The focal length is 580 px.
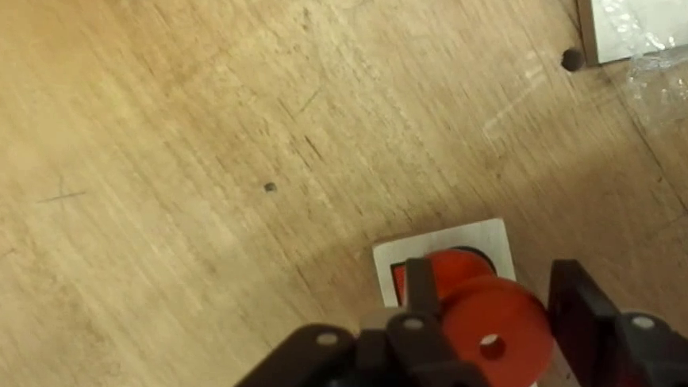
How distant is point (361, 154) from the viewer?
0.238 metres

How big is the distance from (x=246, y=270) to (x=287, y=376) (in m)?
0.141

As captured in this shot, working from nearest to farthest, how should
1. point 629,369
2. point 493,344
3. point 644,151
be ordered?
point 629,369
point 493,344
point 644,151

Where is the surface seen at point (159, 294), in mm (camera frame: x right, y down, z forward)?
(-76, 42, 246)

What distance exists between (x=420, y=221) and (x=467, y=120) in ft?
0.150

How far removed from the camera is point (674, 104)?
23.1 cm

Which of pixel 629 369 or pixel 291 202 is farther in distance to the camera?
pixel 291 202

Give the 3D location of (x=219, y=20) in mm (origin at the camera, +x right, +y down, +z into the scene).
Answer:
(-49, -68, 238)

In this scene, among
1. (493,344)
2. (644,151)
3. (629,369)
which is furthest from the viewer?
(644,151)

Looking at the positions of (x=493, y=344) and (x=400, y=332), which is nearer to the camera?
(x=400, y=332)

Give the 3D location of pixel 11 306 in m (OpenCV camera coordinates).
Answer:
(-0.136, 0.047, 0.249)

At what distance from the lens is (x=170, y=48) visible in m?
0.240

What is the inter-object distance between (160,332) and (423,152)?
0.433 ft

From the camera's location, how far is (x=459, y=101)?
0.772 feet

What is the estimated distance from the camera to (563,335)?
0.499 ft

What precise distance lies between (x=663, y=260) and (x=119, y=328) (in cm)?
22.9

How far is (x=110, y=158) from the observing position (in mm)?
243

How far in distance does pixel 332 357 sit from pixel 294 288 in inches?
5.23

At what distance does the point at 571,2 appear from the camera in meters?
0.231

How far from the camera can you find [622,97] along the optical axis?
0.760 ft

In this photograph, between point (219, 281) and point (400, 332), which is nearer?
point (400, 332)

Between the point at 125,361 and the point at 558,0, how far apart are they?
9.09 inches

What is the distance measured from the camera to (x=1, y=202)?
0.809ft
